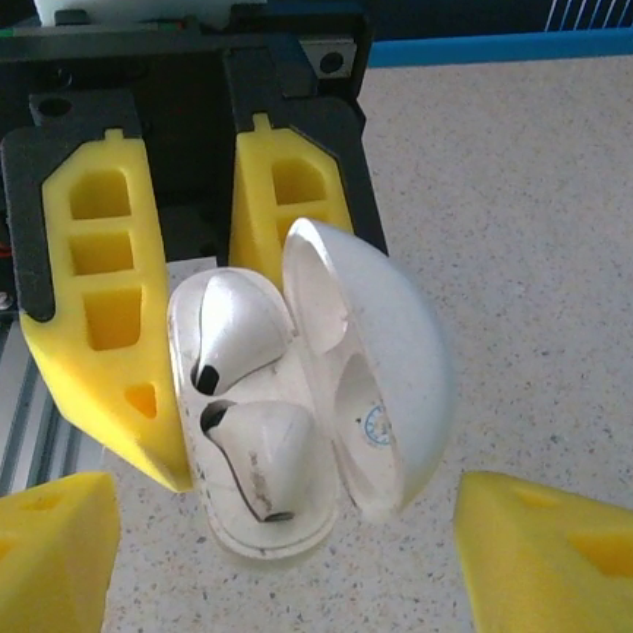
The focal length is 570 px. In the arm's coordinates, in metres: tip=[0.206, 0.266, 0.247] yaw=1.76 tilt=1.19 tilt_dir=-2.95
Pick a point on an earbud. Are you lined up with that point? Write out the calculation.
Earbud: at (266, 439)
Going straight down, the gripper lands at: (285, 500)
Gap right in the image ≈ -0.002 m
Gap up in the image ≈ 0.000 m
Image right, in the arm's axes = (cos(yaw), sin(yaw)) = (cos(1.76), sin(1.76)) = (-0.188, 0.982)
Image up, in the arm's axes = (-sin(yaw), cos(yaw)) = (-0.982, -0.188)
Move = gap right × image right + gap up × image up = -0.002 × (-0.188, 0.982) + 0.000 × (-0.982, -0.188) = (0.000, -0.002) m
Goal = tip + move = (0.206, 0.266) + (0.000, -0.002) = (0.206, 0.264) m
Length of the move = √(0.000² + (-0.002)²) = 0.002 m
Lined up (within 0.02 m)? 0.002 < 0.02, so yes
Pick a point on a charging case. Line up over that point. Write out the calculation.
Charging case: at (364, 363)
Going straight down, the gripper lands at: (285, 500)
Gap right in the image ≈ 0.012 m
Gap up in the image ≈ 0.009 m
Image right, in the arm's axes = (cos(yaw), sin(yaw)) = (cos(1.76), sin(1.76)) = (-0.188, 0.982)
Image up, in the arm's axes = (-sin(yaw), cos(yaw)) = (-0.982, -0.188)
Move = gap right × image right + gap up × image up = 0.012 × (-0.188, 0.982) + 0.009 × (-0.982, -0.188) = (-0.011, 0.010) m
Goal = tip + move = (0.206, 0.266) + (-0.011, 0.010) = (0.195, 0.276) m
Length of the move = √((-0.011)² + 0.010²) = 0.015 m
Lined up to begin with (within 0.02 m)? 0.015 < 0.02, so yes
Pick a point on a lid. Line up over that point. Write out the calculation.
Lid: at (367, 325)
Going straight down, the gripper lands at: (285, 500)
Gap right in the image ≈ 0.011 m
Gap up in the image ≈ 0.012 m
Image right, in the arm's axes = (cos(yaw), sin(yaw)) = (cos(1.76), sin(1.76)) = (-0.188, 0.982)
Image up, in the arm's axes = (-sin(yaw), cos(yaw)) = (-0.982, -0.188)
Move = gap right × image right + gap up × image up = 0.011 × (-0.188, 0.982) + 0.012 × (-0.982, -0.188) = (-0.014, 0.009) m
Goal = tip + move = (0.206, 0.266) + (-0.014, 0.009) = (0.192, 0.275) m
Length of the move = √((-0.014)² + 0.009²) = 0.017 m
Lined up to begin with (within 0.02 m)? 0.017 < 0.02, so yes
